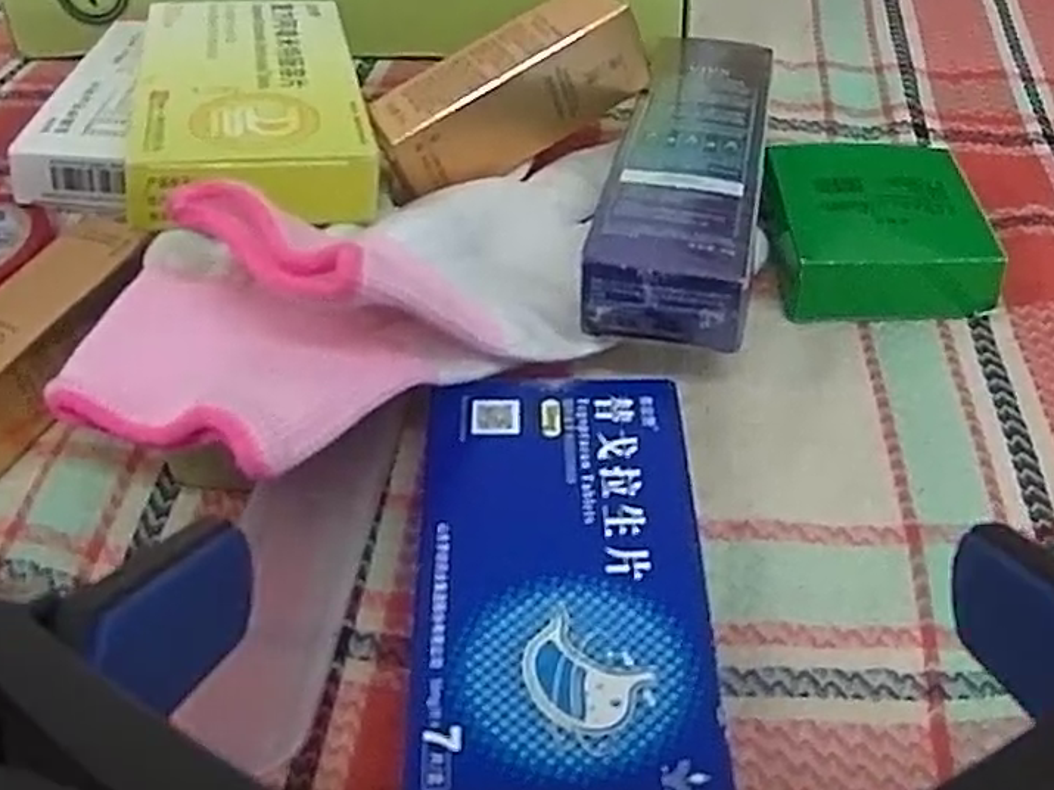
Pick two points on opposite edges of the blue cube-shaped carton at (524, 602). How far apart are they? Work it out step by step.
True span ≈ 5.5 cm
Edge pixels: (416, 602), (706, 602)
Span in pixels = 706 - 416 = 290 px
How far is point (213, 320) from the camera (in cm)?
24.0
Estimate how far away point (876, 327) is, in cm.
29.5
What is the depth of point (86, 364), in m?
0.22
